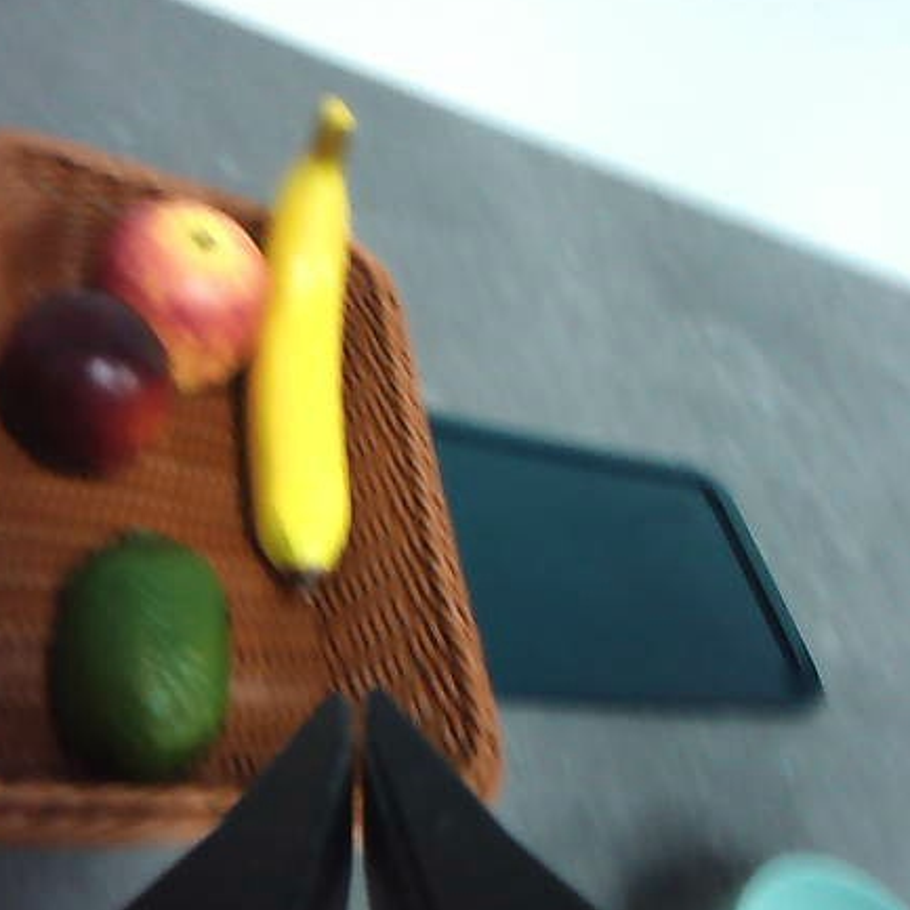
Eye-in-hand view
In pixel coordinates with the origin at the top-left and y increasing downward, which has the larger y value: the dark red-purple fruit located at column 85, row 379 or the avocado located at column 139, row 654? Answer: the avocado
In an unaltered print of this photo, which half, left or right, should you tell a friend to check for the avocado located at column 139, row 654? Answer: left
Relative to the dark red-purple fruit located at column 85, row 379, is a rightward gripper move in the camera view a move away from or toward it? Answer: away from
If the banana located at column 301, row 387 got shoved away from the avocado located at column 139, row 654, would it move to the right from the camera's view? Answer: yes
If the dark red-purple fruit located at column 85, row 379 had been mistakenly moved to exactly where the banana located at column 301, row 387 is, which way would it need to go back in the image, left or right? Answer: left
